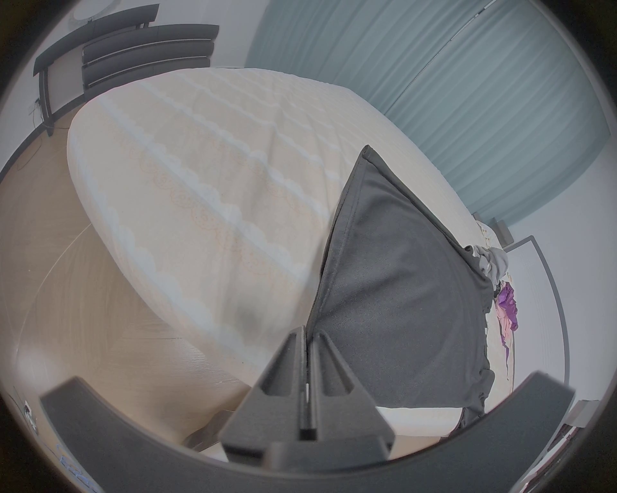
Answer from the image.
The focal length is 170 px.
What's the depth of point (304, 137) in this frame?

23.6cm

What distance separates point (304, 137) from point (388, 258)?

21.9cm

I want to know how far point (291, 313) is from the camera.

12.3cm

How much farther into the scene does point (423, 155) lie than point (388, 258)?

69.5cm

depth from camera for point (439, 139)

102.4cm

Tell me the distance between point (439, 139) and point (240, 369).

179.1cm

